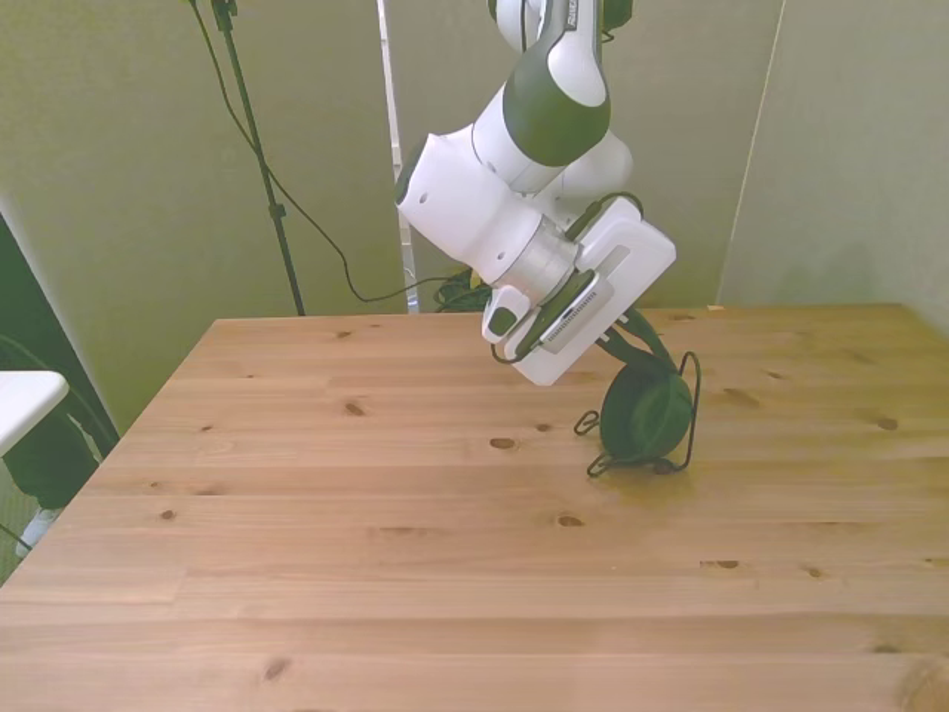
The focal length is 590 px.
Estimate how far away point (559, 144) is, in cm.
50.0
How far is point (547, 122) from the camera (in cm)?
48.9
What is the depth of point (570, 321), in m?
0.59
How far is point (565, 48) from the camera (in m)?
0.50
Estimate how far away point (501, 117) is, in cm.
51.9
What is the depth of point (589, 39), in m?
0.54
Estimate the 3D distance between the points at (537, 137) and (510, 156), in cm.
4.1
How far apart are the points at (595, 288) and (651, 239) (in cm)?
6.9
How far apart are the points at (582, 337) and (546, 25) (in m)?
0.29
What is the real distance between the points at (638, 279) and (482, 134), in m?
0.20
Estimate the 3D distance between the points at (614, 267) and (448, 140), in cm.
19.7
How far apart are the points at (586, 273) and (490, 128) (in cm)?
16.3
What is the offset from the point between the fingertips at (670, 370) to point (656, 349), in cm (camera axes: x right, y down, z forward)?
-2.3, -2.2, -2.3
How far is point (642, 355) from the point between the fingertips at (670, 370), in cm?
4.3
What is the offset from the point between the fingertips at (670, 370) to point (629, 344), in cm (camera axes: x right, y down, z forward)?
-5.1, -2.7, -2.3
